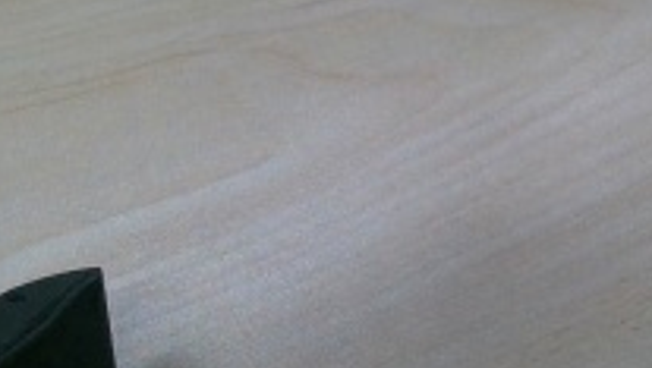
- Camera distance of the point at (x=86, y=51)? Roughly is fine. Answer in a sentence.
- From the viewpoint of this photo, the point at (x=86, y=51) is 19 cm away.
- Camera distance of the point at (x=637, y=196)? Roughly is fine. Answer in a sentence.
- From the viewpoint of this photo, the point at (x=637, y=196) is 16 cm away.
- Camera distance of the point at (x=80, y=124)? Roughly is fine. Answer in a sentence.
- From the viewpoint of this photo, the point at (x=80, y=124) is 17 cm away.
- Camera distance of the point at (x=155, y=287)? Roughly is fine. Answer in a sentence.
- From the viewpoint of this photo, the point at (x=155, y=287) is 15 cm away.
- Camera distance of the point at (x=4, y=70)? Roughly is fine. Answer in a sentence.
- From the viewpoint of this photo, the point at (x=4, y=70) is 18 cm away.
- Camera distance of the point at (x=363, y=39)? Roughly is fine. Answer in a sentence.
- From the viewpoint of this photo, the point at (x=363, y=39) is 19 cm away.
